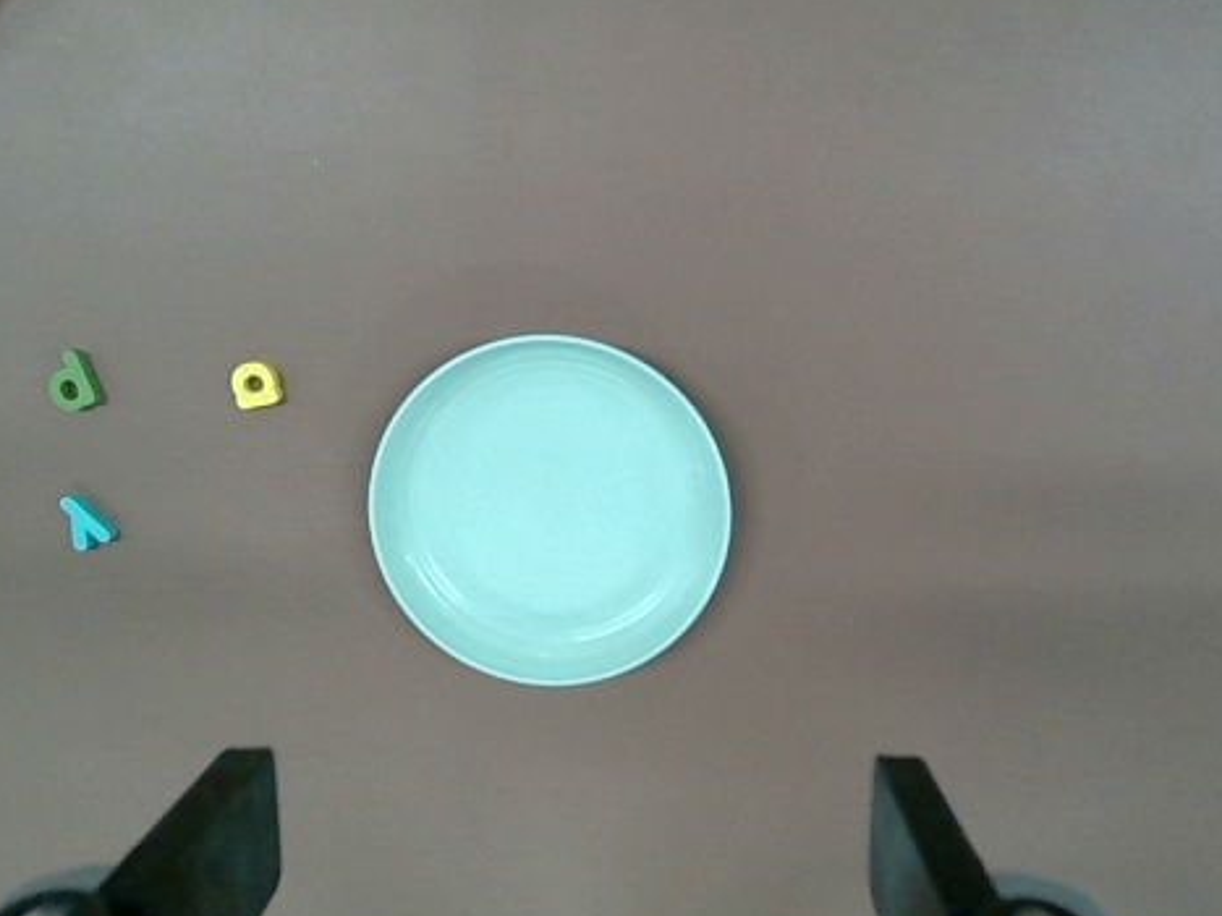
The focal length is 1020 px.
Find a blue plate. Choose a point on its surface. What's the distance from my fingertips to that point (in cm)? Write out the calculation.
Where the fingertips would meet: at (583, 778), depth ≈ 16.4 cm
Blue plate: at (548, 477), depth ≈ 57.0 cm
Forward = object depth − fingertip depth = 57.0 − 16.4 = 40.6 cm
Right of the fingertips ≈ -4.6 cm
Down from the fingertips ≈ -2.2 cm
Total distance = √(forward² + right² + down²) = √(40.6² + (-4.6)² + (-2.2)²) = 40.9 cm
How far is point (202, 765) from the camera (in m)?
0.616
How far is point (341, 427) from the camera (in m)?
0.575
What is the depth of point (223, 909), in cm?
13.1
